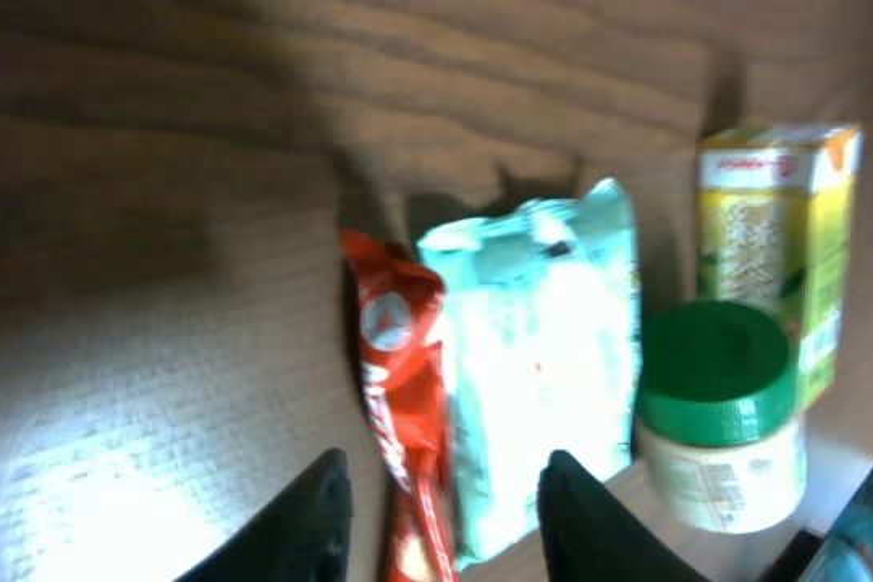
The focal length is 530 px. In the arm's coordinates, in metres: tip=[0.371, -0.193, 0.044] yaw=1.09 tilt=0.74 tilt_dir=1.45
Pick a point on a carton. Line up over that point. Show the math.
Carton: at (776, 170)
Where the gripper would land: (294, 382)
Gap right in the picture ~ 0.204 m
Gap up in the picture ~ 0.058 m
Picture right, in the arm's axes = (cos(yaw), sin(yaw)) = (cos(1.09), sin(1.09)) = (0.462, 0.887)
Picture up, in the arm's axes = (-sin(yaw), cos(yaw)) = (-0.887, 0.462)
Move = gap right * picture right + gap up * picture up = 0.204 * (0.462, 0.887) + 0.058 * (-0.887, 0.462) = (0.043, 0.208) m
Goal = tip + move = (0.371, -0.193) + (0.043, 0.208) = (0.414, 0.015) m
Distance to move = sqrt(0.043**2 + 0.208**2) = 0.212 m
Lined up before moving (within 0.02 m)? 0.212 >= 0.02, so no
